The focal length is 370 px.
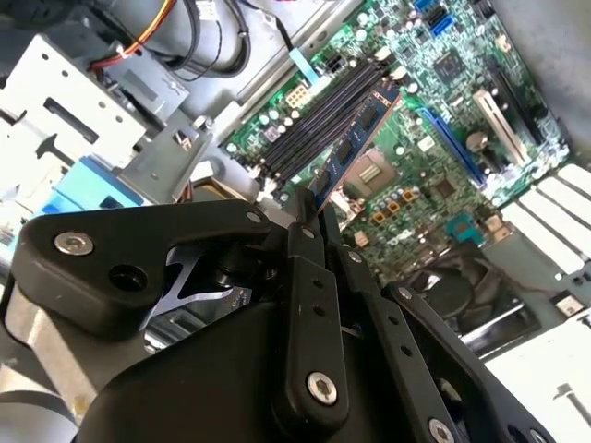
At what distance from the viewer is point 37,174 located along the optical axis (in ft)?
0.662

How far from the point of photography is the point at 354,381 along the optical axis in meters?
0.075

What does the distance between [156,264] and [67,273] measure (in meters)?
0.016

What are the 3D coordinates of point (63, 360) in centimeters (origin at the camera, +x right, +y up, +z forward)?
(-4.0, -2.4, 6.3)

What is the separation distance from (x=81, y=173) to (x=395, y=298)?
17.2 cm

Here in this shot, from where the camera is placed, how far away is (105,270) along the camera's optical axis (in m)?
0.067

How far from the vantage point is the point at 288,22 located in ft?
1.008

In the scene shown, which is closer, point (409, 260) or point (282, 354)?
point (282, 354)

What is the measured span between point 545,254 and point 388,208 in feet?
0.472

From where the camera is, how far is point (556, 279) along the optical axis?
0.959 ft

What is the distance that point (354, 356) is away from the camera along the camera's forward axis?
8.2cm

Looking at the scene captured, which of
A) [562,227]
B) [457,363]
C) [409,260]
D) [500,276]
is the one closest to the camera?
[457,363]

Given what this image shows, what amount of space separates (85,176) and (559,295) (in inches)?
13.16

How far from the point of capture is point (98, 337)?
6.6cm

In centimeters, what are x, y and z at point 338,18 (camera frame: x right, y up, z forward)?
(3.7, 16.9, 30.3)

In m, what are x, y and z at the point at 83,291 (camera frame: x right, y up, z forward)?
(-0.036, -0.012, 0.063)

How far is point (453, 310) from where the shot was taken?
306 mm

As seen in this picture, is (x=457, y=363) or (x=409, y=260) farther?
(x=409, y=260)

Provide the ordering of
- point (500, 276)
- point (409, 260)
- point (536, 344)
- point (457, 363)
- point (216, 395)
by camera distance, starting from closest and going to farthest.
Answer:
point (216, 395), point (457, 363), point (536, 344), point (500, 276), point (409, 260)

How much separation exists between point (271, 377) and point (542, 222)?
0.359 metres

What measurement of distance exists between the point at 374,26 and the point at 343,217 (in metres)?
0.179

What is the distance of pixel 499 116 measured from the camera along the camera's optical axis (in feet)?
1.056

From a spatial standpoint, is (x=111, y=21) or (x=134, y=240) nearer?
(x=134, y=240)
